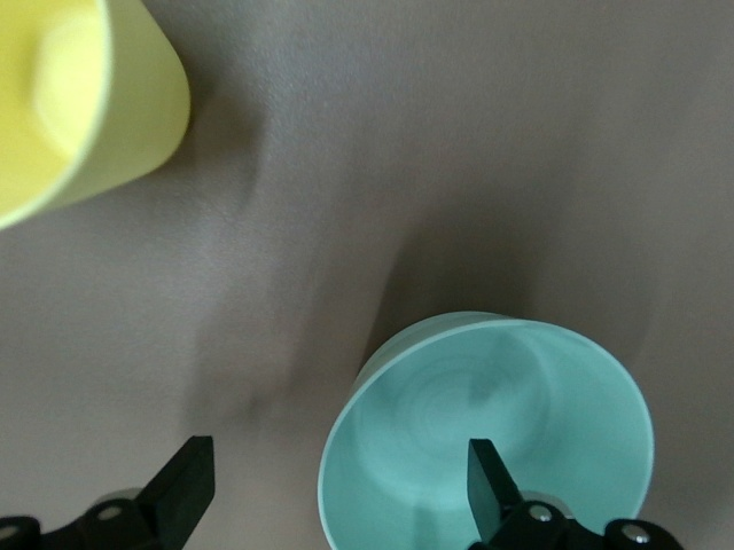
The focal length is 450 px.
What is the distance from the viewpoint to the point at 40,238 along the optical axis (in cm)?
16.0

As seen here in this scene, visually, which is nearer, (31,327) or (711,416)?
(31,327)

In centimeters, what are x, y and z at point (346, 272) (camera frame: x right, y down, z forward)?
(-0.9, -0.3, 17.4)

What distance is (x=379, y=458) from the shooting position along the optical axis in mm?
194

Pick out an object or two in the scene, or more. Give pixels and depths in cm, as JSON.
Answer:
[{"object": "bowl", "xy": [492, 423], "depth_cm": 19.8}, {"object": "cup", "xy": [80, 96], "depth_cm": 14.5}]

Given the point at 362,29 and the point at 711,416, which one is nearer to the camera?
the point at 362,29

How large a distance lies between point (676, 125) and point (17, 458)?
0.969 ft

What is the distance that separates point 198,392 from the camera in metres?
0.181

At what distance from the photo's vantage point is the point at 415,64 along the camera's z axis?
0.158 m

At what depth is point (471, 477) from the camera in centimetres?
14.3

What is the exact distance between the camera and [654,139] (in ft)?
0.566

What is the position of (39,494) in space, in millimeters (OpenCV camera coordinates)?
(-139, 90, 185)

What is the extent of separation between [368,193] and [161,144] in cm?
7.2

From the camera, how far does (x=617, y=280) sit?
186 millimetres

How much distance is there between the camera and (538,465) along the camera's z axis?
0.652 feet

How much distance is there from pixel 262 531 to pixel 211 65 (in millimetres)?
194

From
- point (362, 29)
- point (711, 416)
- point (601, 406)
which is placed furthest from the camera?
point (711, 416)

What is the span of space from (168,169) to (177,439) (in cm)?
11.0
